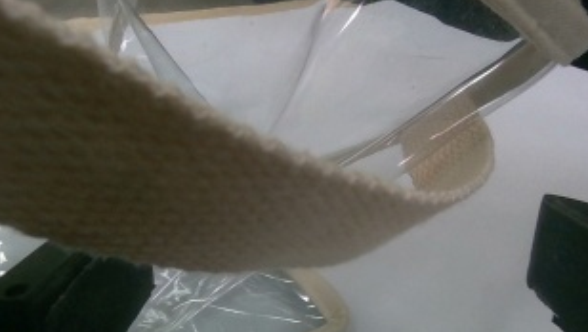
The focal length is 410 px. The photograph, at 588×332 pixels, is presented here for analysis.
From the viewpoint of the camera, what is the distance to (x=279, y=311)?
0.163 m

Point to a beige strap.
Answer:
(130, 166)

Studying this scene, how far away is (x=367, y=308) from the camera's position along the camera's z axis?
0.177 meters

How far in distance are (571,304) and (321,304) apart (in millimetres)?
107

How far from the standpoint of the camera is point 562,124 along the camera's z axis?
0.383m

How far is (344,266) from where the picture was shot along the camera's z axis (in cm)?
19.6

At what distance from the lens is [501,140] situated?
13.22 inches

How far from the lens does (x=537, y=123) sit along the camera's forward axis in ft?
1.236

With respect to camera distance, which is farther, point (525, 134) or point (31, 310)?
point (525, 134)

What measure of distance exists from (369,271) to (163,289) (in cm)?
9.4

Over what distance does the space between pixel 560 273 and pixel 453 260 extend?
0.140 meters

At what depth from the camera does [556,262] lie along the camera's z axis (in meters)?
0.077

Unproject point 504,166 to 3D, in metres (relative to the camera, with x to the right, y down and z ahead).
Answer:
(0.153, 0.001, 0.299)

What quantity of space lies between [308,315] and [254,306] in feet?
0.071

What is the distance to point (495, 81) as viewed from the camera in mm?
122

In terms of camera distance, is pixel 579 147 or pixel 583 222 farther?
pixel 579 147

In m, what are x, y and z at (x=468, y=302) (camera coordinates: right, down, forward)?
(0.081, 0.064, 0.188)

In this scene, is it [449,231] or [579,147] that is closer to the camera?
[449,231]
